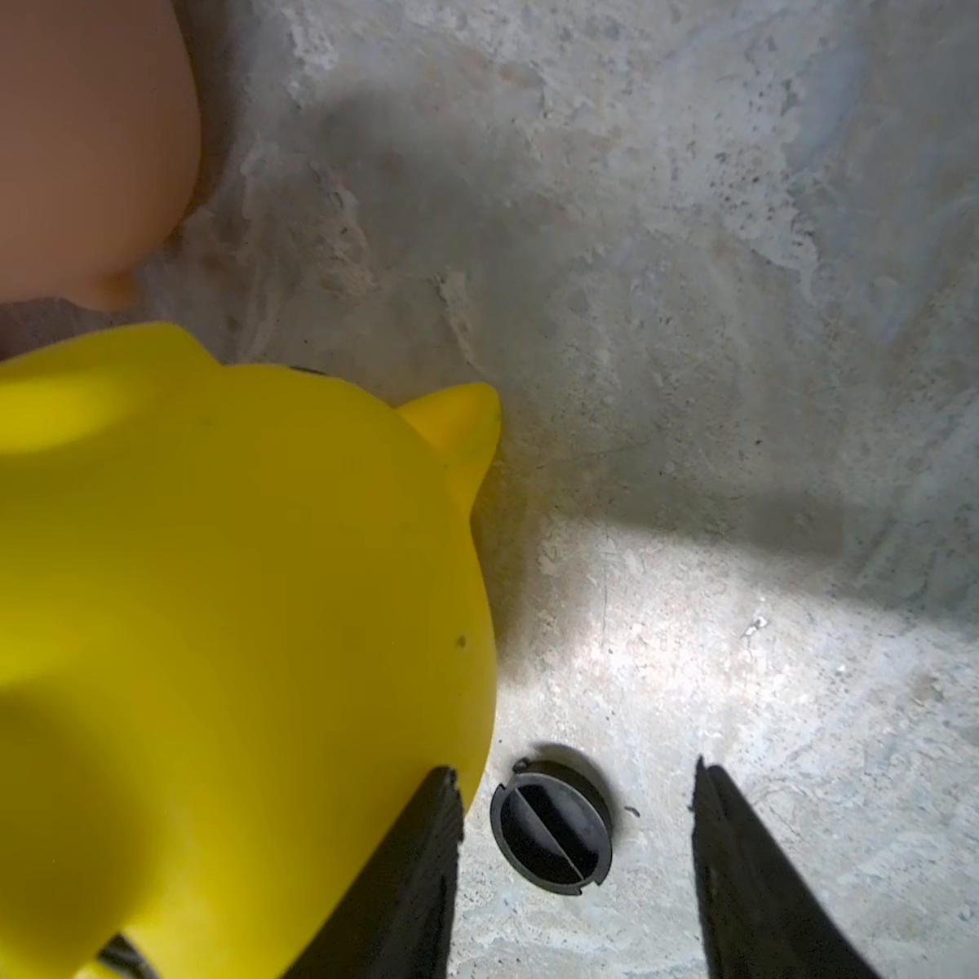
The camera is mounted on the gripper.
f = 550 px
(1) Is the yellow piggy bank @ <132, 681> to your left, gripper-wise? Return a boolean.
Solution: True
